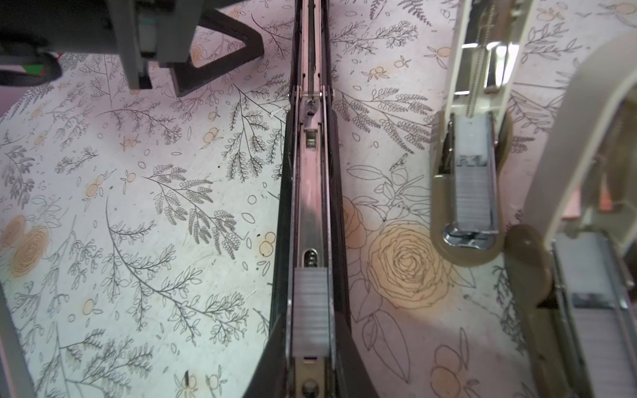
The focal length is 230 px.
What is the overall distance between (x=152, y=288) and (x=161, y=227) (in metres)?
0.037

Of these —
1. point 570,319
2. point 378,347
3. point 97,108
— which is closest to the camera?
point 570,319

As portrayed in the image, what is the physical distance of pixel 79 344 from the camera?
14.4 centimetres

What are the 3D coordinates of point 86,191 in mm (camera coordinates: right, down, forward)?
(-200, -6, 195)

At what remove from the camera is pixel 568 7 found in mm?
139

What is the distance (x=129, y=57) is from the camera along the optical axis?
0.107 metres

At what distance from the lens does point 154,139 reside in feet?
0.642

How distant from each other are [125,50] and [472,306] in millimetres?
184

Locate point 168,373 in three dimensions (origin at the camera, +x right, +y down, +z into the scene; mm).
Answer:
(-80, 87, 124)

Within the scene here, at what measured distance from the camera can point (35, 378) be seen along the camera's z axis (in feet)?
0.470

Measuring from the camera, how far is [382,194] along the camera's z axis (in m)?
0.128

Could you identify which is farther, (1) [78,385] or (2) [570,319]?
(1) [78,385]

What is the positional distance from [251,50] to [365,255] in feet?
0.573

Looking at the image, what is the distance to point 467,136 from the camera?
0.345 ft

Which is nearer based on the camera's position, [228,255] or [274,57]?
[228,255]

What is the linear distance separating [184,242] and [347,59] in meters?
0.164

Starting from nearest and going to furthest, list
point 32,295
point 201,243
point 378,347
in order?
point 378,347 → point 201,243 → point 32,295

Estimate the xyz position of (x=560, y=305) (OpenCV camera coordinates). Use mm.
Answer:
(80, 33, 81)

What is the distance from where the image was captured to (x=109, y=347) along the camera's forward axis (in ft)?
0.452

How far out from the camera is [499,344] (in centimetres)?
9.5

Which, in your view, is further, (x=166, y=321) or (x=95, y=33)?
(x=166, y=321)

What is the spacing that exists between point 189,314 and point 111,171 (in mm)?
149

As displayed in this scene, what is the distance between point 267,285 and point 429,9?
0.204m
